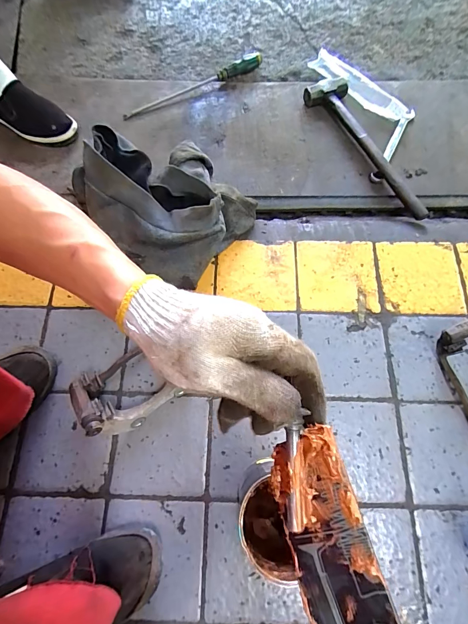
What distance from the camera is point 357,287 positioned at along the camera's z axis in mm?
617

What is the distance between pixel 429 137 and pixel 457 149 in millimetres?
66

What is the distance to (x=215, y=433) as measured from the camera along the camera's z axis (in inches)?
20.81

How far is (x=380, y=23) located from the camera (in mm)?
900

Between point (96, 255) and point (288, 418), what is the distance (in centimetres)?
19.2

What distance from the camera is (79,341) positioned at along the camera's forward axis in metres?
0.588

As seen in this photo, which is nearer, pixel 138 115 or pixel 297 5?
pixel 138 115

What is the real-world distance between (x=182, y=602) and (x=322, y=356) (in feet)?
1.371

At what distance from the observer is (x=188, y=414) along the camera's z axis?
1.774 feet

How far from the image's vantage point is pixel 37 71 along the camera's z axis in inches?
34.58

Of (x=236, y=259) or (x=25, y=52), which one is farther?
(x=25, y=52)

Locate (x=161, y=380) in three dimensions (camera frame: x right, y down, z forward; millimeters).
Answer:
(-125, 118, 561)

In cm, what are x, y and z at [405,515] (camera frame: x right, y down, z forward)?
(25.7, 30.5, 49.1)

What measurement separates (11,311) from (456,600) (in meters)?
0.842

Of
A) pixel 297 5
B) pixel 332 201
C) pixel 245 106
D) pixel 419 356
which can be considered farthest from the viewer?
pixel 297 5

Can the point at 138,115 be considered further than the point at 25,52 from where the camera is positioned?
No

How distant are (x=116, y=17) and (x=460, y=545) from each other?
4.640 feet

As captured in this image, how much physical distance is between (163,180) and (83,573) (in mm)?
603

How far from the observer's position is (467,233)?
2.136 ft

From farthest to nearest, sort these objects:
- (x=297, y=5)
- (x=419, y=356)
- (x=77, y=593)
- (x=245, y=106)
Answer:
(x=297, y=5) > (x=245, y=106) > (x=419, y=356) > (x=77, y=593)

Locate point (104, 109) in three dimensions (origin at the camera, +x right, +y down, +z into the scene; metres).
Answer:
(-0.312, -0.491, 0.793)

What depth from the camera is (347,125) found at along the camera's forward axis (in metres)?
0.755

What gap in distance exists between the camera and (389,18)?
901 mm
